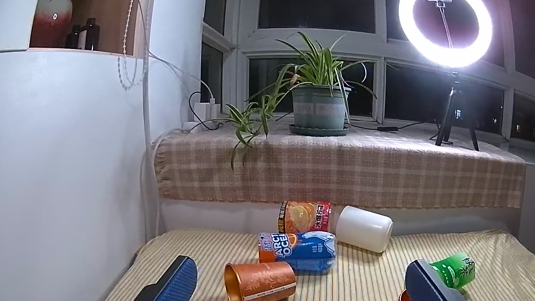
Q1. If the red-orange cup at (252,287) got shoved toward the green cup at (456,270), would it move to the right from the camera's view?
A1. yes

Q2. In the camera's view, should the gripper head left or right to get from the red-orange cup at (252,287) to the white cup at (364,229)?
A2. right

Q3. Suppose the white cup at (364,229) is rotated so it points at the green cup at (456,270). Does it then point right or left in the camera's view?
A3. right

